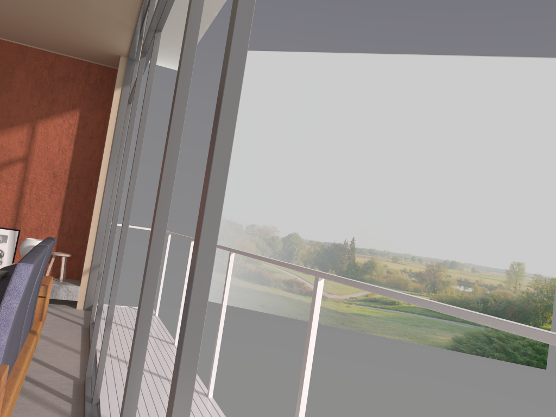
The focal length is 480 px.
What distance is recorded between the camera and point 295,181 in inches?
902

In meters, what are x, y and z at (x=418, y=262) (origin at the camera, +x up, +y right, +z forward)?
(-2.34, 6.10, 20.84)

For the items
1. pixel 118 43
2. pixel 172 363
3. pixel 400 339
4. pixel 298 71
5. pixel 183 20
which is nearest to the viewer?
pixel 172 363

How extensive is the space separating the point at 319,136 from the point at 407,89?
4.47 meters

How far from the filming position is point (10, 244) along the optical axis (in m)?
6.01

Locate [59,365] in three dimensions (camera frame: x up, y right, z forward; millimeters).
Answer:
(-1192, -1659, 3664)

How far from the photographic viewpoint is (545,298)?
19.3 m

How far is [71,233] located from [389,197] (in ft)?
55.9

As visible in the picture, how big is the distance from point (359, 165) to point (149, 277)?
2123cm

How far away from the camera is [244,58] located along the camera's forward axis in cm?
99

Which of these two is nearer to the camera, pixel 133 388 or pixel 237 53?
pixel 237 53

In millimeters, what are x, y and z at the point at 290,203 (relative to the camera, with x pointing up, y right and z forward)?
(245, 606, 22866)

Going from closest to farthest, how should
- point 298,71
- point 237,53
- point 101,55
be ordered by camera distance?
1. point 237,53
2. point 101,55
3. point 298,71

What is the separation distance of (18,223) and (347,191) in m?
17.3

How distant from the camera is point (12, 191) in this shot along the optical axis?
19.9 ft

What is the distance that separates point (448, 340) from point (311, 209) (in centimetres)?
817

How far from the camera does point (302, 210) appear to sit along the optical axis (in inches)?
891

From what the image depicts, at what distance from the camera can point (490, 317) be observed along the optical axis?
3.86 feet

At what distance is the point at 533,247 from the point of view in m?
19.6

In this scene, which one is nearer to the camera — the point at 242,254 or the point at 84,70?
the point at 242,254

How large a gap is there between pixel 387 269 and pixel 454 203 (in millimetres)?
4000

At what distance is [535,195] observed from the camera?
64.8 feet
